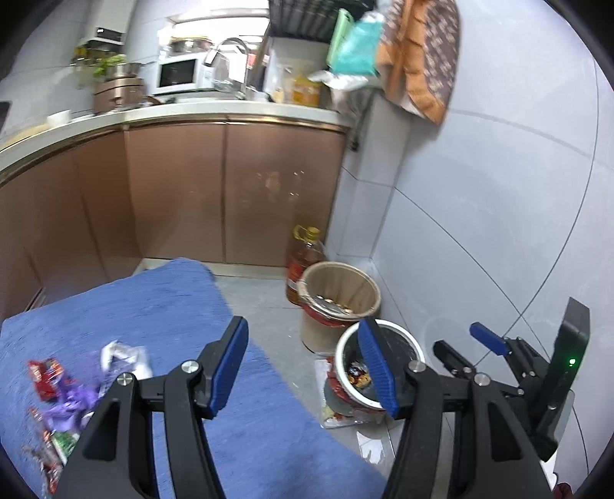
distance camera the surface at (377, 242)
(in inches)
34.2
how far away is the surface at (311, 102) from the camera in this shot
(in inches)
42.7
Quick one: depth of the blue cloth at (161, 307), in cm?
35.5
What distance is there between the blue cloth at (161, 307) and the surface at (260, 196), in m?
0.646
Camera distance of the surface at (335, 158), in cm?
84.5
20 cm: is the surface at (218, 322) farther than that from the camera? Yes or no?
Yes.
